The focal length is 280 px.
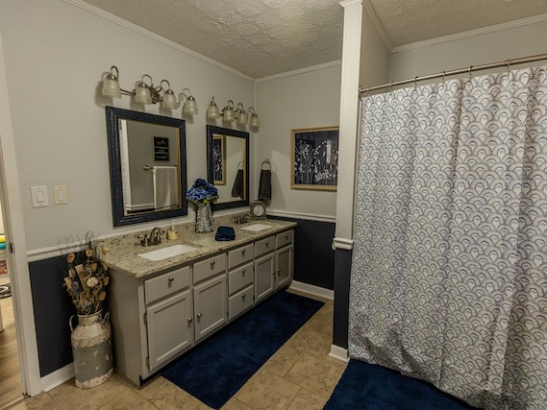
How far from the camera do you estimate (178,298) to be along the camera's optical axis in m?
1.95

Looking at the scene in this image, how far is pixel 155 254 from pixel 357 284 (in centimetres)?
154

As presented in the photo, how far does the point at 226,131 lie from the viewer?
306cm

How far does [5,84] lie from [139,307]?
4.90 feet

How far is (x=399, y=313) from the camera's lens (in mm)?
1896

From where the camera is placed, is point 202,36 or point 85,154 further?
point 202,36

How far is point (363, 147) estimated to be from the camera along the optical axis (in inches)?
75.5

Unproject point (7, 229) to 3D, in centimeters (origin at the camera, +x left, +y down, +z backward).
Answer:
(159, 14, -164)

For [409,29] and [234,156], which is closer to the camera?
[409,29]

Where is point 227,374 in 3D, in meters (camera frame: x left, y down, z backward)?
(0.32, 1.19, -1.94)

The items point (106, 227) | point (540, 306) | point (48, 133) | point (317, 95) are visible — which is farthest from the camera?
point (317, 95)

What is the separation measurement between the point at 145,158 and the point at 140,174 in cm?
13

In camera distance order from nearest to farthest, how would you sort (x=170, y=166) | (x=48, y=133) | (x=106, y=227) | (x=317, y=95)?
(x=48, y=133), (x=106, y=227), (x=170, y=166), (x=317, y=95)

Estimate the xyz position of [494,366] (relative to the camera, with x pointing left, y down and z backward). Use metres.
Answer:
(-1.25, 0.92, -1.59)

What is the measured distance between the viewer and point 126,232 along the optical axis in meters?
2.20

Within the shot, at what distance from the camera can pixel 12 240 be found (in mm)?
1629

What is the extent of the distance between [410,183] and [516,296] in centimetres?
82

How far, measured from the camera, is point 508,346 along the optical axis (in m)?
1.58

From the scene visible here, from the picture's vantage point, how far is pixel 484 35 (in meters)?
2.22

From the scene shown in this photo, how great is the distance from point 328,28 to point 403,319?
2.23m

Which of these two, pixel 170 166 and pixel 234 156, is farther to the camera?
pixel 234 156

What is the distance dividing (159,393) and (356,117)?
2.23m

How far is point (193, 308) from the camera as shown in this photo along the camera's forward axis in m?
2.09
